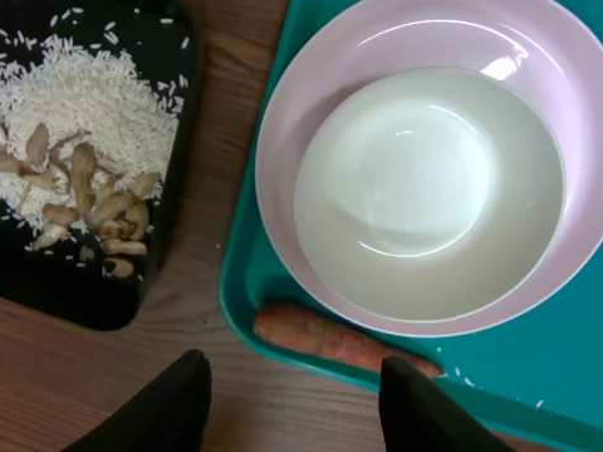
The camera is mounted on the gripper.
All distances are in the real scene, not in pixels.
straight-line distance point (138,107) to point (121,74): 20 mm.
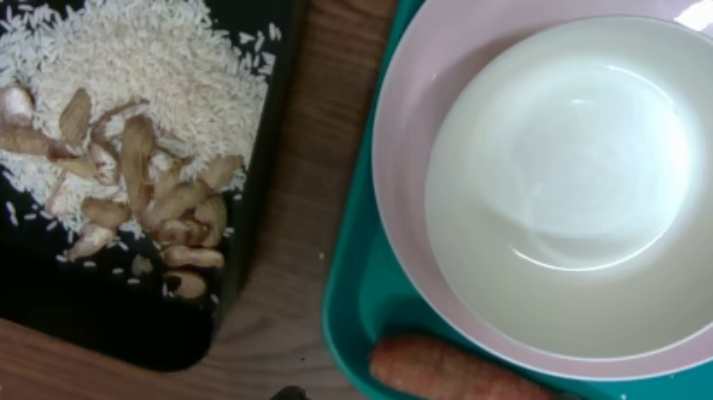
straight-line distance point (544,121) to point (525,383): 116 mm.
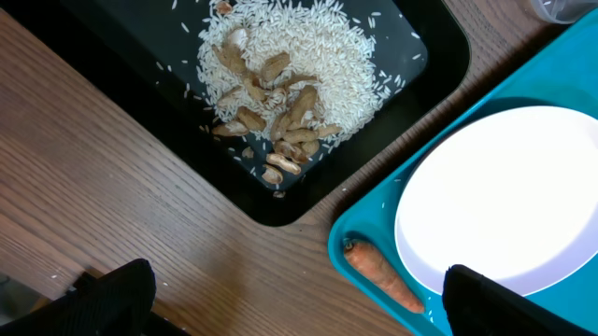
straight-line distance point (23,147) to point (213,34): 189 mm.
